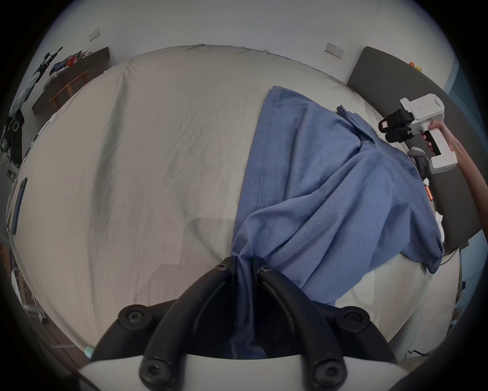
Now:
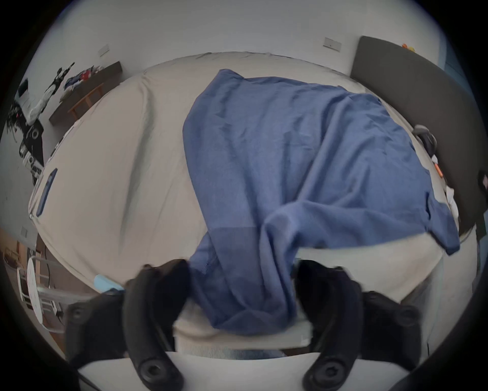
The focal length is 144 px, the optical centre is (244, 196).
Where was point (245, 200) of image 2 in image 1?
moved
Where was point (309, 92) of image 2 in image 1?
[313, 105]
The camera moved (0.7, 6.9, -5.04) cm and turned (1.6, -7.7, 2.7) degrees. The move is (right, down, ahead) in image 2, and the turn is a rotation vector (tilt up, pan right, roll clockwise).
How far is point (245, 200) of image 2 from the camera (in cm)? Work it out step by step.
In image 1: it moved, so can't triangulate
Depth: about 12.9 cm
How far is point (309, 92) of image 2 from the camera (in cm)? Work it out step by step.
In image 1: (313, 105)
Lens distortion: too large to triangulate
Depth: about 29.6 cm
